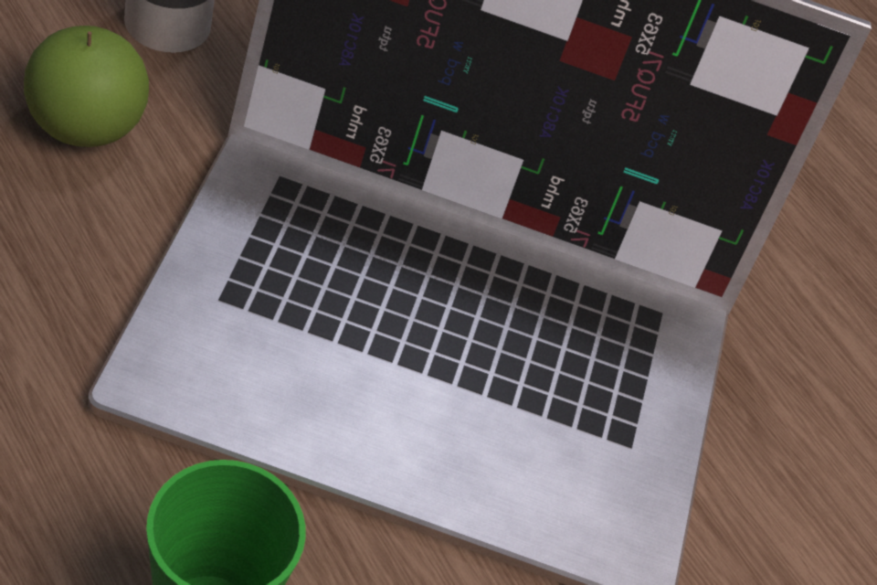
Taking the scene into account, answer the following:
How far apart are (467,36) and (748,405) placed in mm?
293

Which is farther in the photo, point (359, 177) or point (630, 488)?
point (359, 177)

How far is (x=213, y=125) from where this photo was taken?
100.9cm

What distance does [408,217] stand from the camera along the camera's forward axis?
3.213 ft

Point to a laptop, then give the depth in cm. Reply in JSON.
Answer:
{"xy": [483, 261], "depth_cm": 96.8}

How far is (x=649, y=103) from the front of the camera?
91.9 centimetres

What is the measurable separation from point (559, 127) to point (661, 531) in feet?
0.840

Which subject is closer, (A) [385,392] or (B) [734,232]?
(A) [385,392]

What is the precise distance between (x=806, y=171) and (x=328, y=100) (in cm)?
37.1

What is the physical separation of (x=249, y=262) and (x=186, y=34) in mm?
200

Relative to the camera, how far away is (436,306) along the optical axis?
93.7 centimetres

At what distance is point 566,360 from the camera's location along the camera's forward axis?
933 millimetres

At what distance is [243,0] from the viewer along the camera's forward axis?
1.091m

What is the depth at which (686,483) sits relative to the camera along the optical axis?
2.939 feet

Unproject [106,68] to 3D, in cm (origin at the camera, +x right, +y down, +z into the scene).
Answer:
(-20.4, -13.8, 92.6)

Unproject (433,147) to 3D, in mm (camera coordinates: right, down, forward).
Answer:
(-3, -93, 966)

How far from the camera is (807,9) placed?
86.9 cm

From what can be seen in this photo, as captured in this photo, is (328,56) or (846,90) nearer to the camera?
(328,56)
